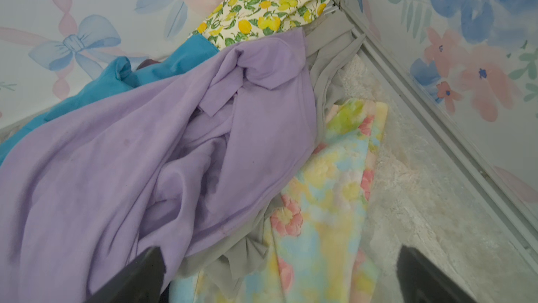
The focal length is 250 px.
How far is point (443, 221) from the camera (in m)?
0.29
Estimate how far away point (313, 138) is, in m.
0.32
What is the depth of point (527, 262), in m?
0.26
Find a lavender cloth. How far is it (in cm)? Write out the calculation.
Position in the image: (117, 166)
Endpoints: (99, 101), (172, 278)
Size in pixels = √((172 - 99)² + (278 - 101)²) = 191 px
True size ≈ 19.9 cm
Depth = focal length · true size / size in pixels = 250 · 19.9 / 191 = 26.0 cm
